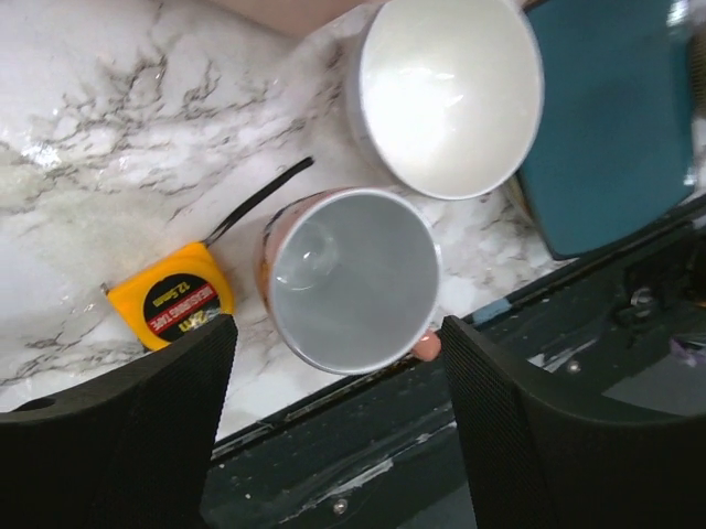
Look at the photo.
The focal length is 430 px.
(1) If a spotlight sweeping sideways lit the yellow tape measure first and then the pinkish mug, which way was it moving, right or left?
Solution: right
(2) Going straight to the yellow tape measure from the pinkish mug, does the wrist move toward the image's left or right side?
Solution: left
